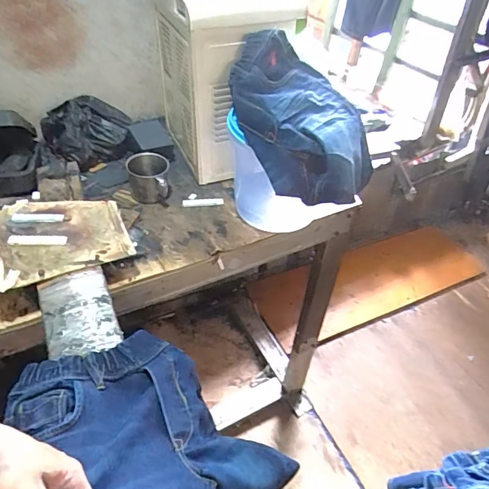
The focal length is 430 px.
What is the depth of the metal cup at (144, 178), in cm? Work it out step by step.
Opposite edges: (147, 152), (147, 204)
True size: about 10.6 cm
Size in the image = 204 - 152 = 52 px
Depth = focal length * true size / size in the image = 430 * 10.6 / 52 = 87.7 cm
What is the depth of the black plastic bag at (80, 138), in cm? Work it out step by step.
Opposite edges: (40, 122), (131, 122)
True size: about 20.1 cm
Size in the image = 131 - 40 = 91 px
Depth = focal length * true size / size in the image = 430 * 20.1 / 91 = 95.0 cm
